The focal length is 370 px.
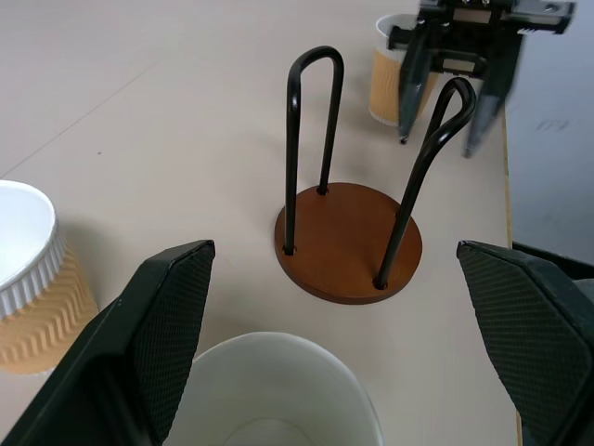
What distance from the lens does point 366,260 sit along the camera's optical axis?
24.9cm

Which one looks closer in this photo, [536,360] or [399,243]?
[536,360]

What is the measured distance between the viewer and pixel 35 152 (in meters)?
0.32

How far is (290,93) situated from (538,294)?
136 millimetres

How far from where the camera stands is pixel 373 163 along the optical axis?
32.2 cm

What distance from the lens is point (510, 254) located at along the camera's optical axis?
83 mm

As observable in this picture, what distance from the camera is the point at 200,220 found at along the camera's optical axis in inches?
10.78

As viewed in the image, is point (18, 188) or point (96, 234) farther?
point (96, 234)

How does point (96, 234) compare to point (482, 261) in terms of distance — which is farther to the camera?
point (96, 234)

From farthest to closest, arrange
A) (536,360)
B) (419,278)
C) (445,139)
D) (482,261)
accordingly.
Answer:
(419,278)
(445,139)
(482,261)
(536,360)

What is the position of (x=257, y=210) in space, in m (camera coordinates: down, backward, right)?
(-0.011, -0.282, -0.031)

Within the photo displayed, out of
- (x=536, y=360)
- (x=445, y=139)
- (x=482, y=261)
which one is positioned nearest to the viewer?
(x=536, y=360)

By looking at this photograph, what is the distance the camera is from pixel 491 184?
31.4cm

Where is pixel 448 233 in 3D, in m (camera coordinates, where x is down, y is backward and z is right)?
(0.007, -0.274, 0.114)

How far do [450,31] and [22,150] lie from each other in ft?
1.15

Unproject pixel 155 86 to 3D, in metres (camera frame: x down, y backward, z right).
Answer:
(-0.148, -0.391, -0.152)

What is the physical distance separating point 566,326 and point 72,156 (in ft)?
1.18

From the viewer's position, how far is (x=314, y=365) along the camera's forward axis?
133mm

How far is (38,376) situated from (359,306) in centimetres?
19.0

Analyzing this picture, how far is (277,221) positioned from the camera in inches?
10.68

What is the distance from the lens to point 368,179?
1.008 ft

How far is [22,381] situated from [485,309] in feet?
0.77

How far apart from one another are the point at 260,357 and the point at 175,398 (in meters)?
0.06
